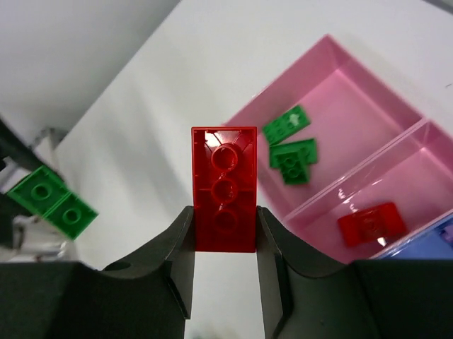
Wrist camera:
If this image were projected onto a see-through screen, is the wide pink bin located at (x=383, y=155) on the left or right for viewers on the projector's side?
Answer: right
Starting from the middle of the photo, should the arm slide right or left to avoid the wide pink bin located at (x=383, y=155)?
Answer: left
